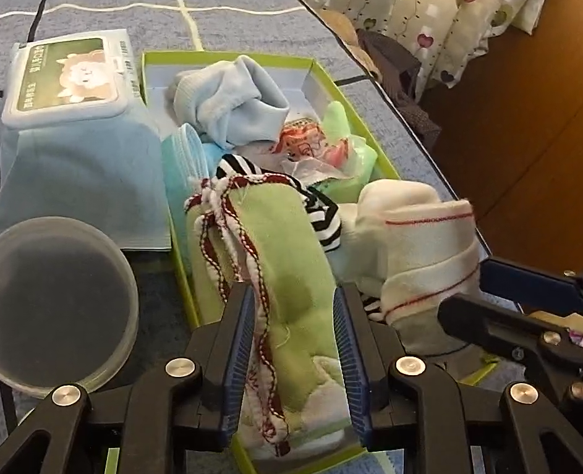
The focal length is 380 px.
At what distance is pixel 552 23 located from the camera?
0.650 metres

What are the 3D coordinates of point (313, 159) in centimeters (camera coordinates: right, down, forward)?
(1.3, -4.7, 22.5)

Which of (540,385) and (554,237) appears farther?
(554,237)

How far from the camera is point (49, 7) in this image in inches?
11.51

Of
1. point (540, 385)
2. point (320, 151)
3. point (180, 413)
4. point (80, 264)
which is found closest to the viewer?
point (180, 413)

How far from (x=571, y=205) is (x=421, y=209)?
85.9 centimetres

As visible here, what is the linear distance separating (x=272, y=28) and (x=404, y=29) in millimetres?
589

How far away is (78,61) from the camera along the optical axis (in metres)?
0.168

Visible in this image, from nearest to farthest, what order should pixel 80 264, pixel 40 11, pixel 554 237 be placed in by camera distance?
pixel 80 264 → pixel 40 11 → pixel 554 237

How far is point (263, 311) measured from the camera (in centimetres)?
14.0

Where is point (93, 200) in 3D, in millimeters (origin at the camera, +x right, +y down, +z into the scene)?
(-89, -15, 153)

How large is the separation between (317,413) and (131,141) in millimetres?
140

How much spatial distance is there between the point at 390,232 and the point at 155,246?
0.110m

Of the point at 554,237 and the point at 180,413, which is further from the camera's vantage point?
the point at 554,237

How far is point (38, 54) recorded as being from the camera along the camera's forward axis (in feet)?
0.542

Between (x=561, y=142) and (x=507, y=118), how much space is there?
165 mm

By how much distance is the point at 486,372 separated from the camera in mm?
187

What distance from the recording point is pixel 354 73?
1.166 feet

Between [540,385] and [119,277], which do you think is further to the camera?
[119,277]

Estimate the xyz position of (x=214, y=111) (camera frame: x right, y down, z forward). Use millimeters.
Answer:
(-46, -74, 215)

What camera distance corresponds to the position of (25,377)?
0.324 ft

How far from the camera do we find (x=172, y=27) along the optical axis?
32.5 cm

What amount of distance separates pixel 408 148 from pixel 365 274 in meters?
0.162
